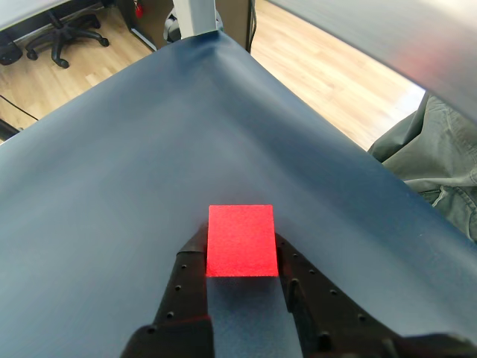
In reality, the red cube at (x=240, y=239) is 4.2 cm wide.
